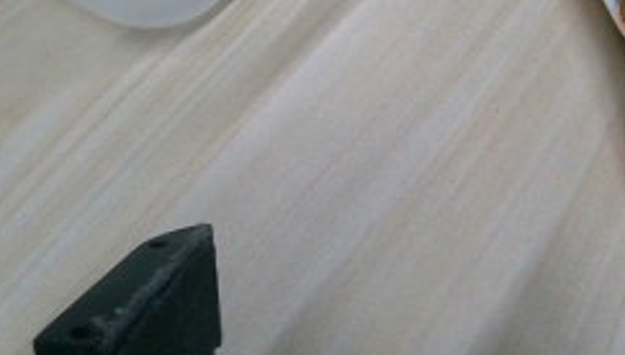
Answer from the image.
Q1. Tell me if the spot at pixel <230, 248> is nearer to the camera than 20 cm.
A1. yes

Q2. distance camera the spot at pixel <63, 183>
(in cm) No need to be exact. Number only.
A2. 15

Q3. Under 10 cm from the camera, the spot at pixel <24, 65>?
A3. no

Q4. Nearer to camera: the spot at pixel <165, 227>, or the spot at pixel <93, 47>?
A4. spot at pixel <165, 227>

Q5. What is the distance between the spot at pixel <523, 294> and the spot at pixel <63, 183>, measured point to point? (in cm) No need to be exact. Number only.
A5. 12

